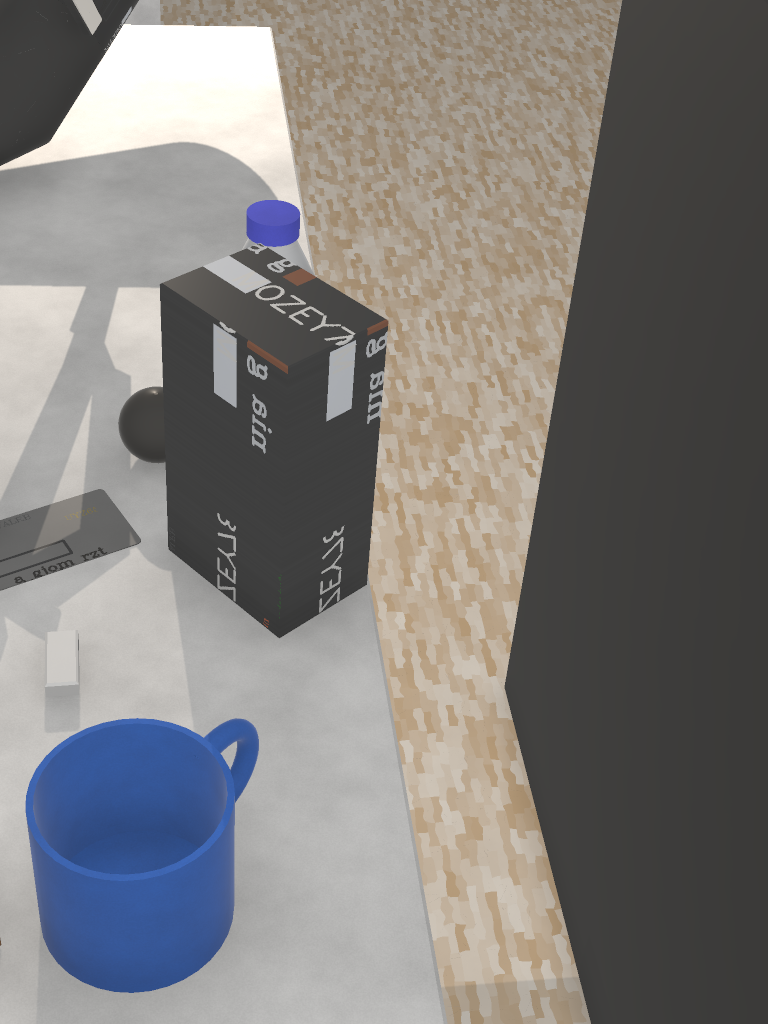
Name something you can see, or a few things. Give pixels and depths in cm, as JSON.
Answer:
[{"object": "mug", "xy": [136, 826], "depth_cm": 67.6}]

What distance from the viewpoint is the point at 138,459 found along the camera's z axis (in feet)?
2.931

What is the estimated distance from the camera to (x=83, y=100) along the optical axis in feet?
4.142

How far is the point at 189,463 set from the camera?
2.543ft

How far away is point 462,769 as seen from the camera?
1945mm

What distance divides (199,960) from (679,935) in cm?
84.0

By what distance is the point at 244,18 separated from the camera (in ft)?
12.514

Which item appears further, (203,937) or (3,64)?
(3,64)

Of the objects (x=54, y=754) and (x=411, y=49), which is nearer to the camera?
(x=54, y=754)

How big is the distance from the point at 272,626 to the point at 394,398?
1810 mm

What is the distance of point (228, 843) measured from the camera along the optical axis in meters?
0.605

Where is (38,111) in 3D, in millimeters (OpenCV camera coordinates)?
(-253, -294, 1097)

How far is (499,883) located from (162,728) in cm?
125.2

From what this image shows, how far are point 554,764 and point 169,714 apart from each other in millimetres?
1125

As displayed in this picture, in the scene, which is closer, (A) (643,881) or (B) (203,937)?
(B) (203,937)

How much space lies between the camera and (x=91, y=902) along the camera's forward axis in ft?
1.911

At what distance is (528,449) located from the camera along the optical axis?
8.162 ft

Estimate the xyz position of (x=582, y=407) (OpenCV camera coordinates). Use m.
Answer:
(0.217, -0.114, 1.632)
